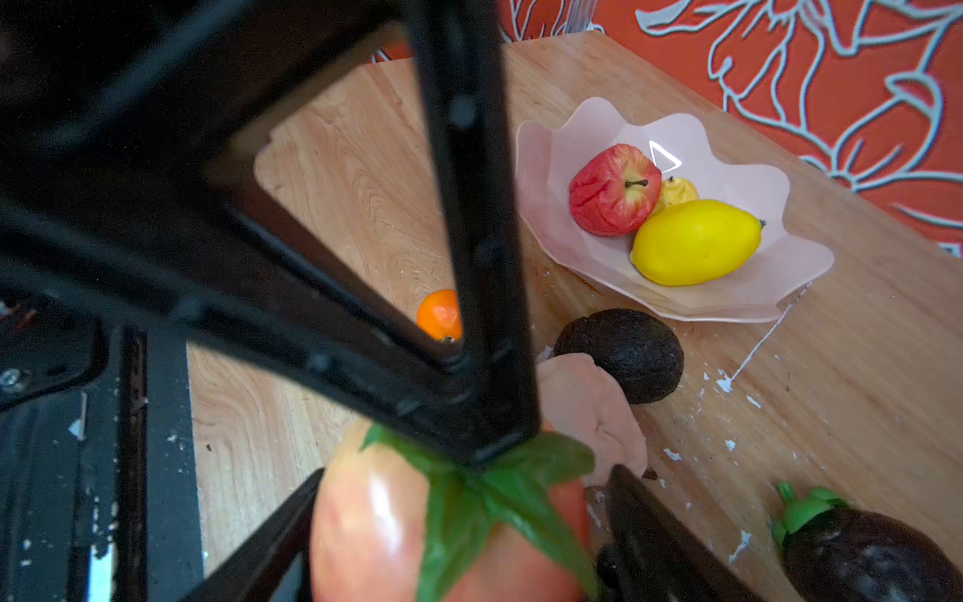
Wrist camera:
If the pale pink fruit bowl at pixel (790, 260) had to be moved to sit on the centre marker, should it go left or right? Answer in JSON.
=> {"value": "left"}
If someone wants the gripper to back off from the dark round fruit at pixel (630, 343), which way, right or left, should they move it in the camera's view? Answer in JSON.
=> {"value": "left"}
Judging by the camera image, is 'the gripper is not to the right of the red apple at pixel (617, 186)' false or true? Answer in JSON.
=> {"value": "true"}
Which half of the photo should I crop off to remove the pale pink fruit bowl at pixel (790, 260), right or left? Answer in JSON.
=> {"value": "right"}
